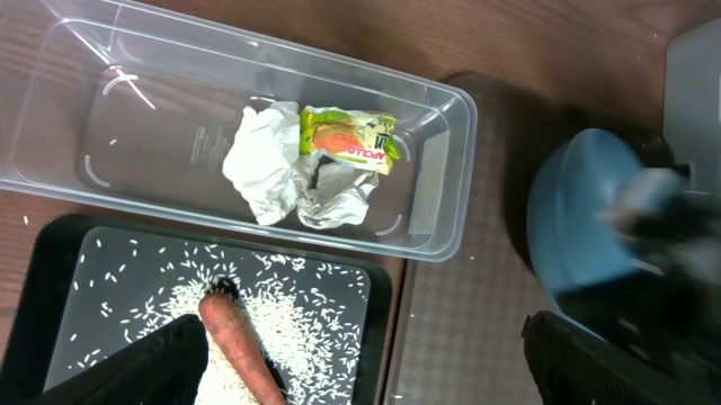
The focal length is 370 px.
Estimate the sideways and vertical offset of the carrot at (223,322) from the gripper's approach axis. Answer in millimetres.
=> left: 111 millimetres, down: 142 millimetres
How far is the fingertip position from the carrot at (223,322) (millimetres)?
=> 234 millimetres
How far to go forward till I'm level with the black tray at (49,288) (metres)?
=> 0.153 metres
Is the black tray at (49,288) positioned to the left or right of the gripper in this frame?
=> left
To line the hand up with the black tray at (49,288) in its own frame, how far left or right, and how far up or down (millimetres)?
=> left: 246 millimetres, down: 113 millimetres
